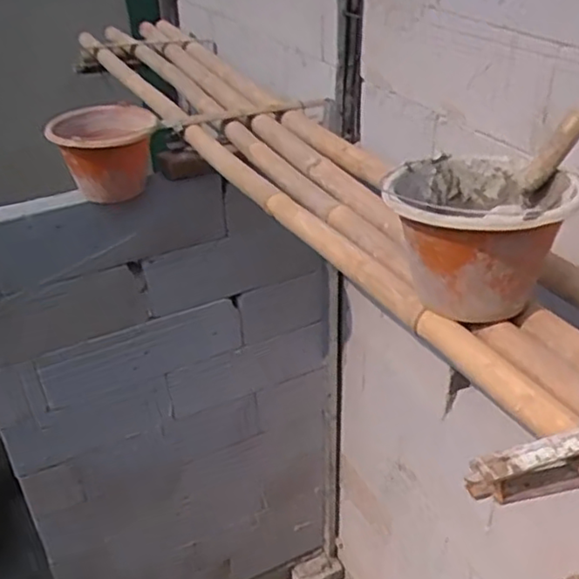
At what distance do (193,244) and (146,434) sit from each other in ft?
2.462

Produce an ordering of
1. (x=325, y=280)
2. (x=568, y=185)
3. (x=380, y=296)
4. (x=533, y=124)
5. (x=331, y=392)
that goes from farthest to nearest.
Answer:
1. (x=331, y=392)
2. (x=325, y=280)
3. (x=533, y=124)
4. (x=380, y=296)
5. (x=568, y=185)

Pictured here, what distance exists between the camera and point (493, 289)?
897mm

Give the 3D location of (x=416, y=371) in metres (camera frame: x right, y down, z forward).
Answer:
(0.379, 0.246, 1.996)

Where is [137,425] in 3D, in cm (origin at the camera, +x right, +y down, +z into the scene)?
(-52.4, 47.0, 227.8)

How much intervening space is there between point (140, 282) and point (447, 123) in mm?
989

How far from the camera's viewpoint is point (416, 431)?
82.79 inches

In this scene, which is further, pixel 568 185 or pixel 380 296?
pixel 380 296

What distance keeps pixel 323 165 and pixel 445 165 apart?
593mm

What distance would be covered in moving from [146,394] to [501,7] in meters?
1.543

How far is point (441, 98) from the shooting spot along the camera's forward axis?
1.529 meters

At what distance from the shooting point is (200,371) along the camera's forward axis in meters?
2.255

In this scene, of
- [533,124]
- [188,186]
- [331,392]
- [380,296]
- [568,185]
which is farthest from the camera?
[331,392]

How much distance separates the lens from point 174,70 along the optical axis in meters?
2.725

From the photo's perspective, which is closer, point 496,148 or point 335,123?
point 496,148

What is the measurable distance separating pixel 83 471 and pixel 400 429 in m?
1.106

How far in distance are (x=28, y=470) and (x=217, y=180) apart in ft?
3.795

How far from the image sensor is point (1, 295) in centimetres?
180.3

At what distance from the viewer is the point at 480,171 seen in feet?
3.405

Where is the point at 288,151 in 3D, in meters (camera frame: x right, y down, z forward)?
(-0.004, -0.353, 1.712)

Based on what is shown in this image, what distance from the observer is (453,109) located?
4.947ft

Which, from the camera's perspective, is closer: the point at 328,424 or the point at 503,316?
the point at 503,316

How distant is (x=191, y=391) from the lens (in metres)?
2.305
